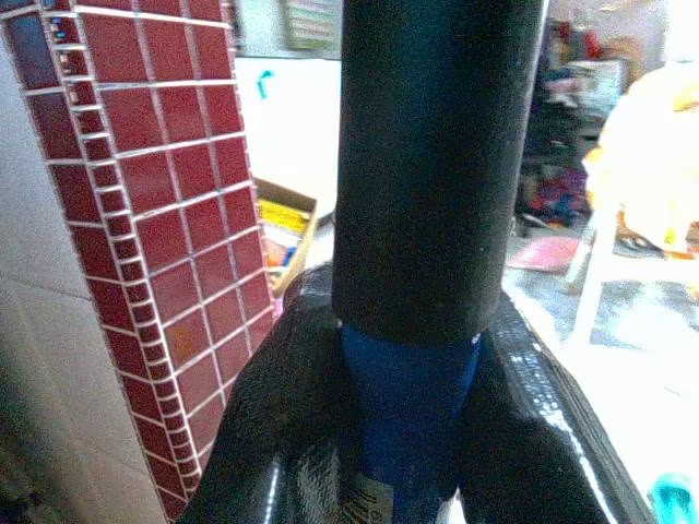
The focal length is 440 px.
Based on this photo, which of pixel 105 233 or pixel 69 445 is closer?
pixel 105 233

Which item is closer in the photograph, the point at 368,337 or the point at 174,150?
the point at 368,337

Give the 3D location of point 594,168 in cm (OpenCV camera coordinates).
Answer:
(77.3, -27.6, 139.6)

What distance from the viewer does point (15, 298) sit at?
505 mm

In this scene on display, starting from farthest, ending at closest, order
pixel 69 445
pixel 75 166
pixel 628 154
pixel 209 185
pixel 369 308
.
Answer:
pixel 628 154, pixel 69 445, pixel 209 185, pixel 75 166, pixel 369 308

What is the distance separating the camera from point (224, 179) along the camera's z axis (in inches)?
17.51

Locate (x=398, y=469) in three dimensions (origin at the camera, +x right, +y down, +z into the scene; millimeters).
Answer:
(7, 33, 67)

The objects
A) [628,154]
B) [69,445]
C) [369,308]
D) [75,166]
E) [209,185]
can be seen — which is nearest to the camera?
[369,308]

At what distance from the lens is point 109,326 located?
0.395 meters

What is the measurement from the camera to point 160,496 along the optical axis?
485 mm

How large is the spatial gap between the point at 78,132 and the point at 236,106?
0.542ft

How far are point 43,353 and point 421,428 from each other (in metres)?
0.606

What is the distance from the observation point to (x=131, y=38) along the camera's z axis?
337 millimetres

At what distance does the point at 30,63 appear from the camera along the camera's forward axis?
309 millimetres

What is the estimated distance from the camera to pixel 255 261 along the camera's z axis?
501 millimetres

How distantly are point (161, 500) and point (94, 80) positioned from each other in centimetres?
43.6

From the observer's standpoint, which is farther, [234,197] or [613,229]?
[613,229]

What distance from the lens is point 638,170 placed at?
4.143 feet

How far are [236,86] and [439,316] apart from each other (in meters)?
0.444

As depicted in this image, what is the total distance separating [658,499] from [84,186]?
1196 millimetres

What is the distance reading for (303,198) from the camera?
1039 mm

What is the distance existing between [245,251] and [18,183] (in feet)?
0.700

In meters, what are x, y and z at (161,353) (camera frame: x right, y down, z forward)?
(-0.172, 0.088, 0.396)
